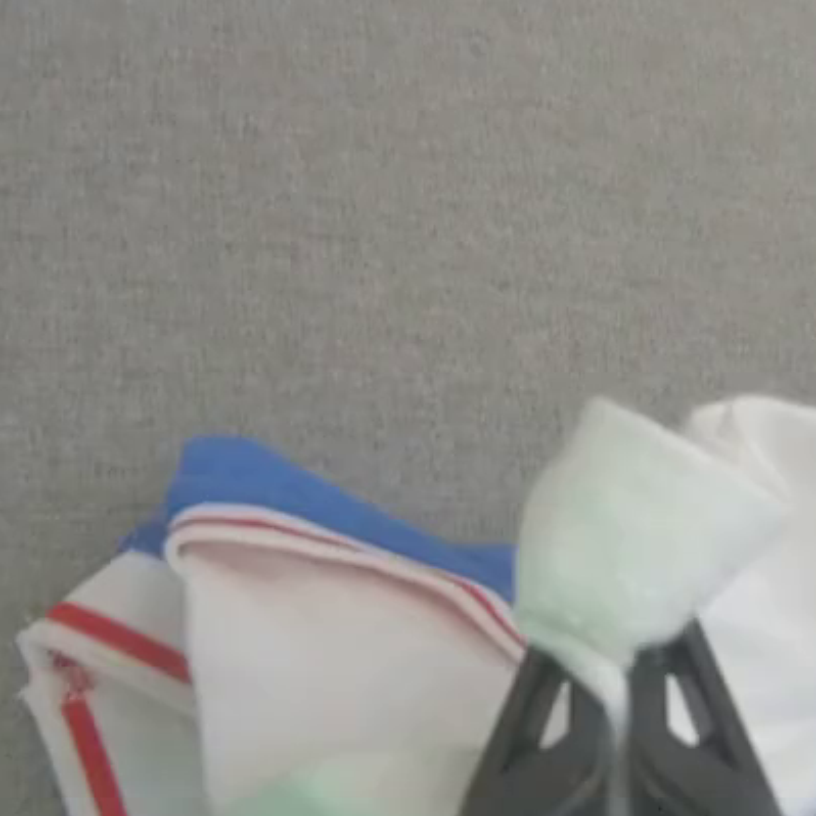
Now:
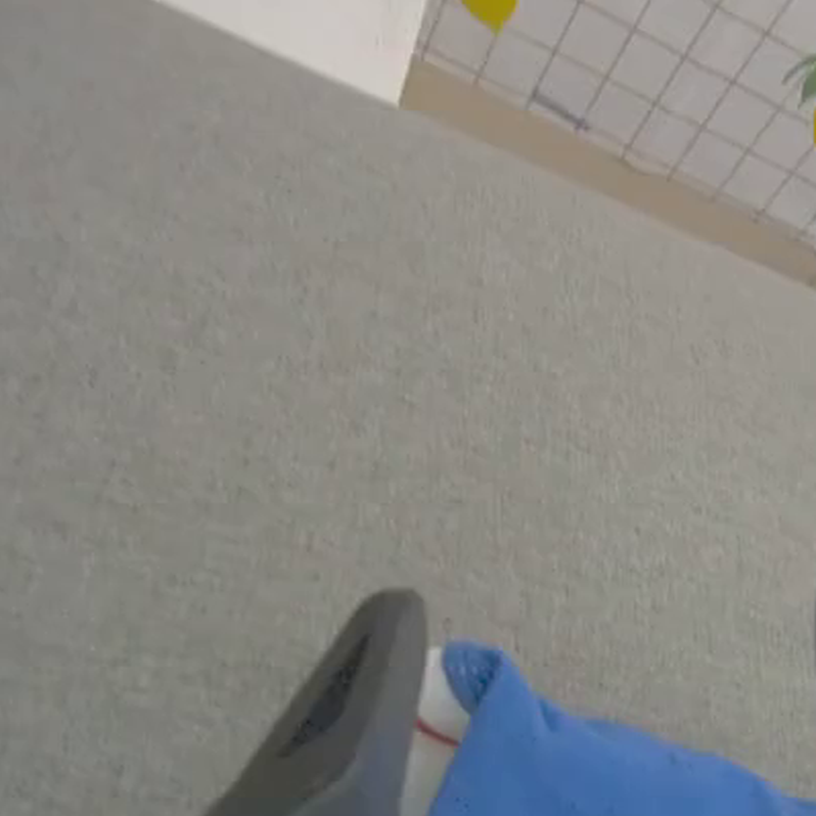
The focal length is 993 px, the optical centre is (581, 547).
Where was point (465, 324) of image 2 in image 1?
[102, 84]
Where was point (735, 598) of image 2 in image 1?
[574, 400]
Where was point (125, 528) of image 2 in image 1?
out of view
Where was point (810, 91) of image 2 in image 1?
out of view
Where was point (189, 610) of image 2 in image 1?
out of view
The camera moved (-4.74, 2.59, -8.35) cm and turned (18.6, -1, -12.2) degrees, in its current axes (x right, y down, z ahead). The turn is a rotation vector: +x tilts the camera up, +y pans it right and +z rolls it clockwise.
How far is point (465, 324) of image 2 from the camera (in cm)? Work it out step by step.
In image 1: (102, 84)
Lens distortion: small
Corrected for the turn = (102, 84) rotated by (-18.6, 1, 12.2) degrees = (235, 359)
Shift in x = 235 - 465 = -230 px
Pixels from centre = 235 - 581 = -346 px
Depth = (focal length * move right - pixels from centre * move ahead) / shift = (993 * (-4.74) - (-346) * (-8.35)) / (-230) = (-4706.82 - 2889.1) / (-230) = -7595.92 / (-230) = 33.0 cm
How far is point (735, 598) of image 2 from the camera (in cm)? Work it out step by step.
In image 1: (574, 400)
Lens distortion: small
Corrected for the turn = (574, 400) rotated by (-18.6, 1, 12.2) degrees = (588, 727)
Shift in x = 588 - 735 = -147 px
Pixels from centre = 588 - 581 = 7 px
Depth = (focal length * move right - pixels from centre * move ahead) / shift = (993 * (-4.74) - 7 * (-8.35)) / (-147) = (-4706.82 - (-58.45)) / (-147) = -4648.37 / (-147) = 31.6 cm
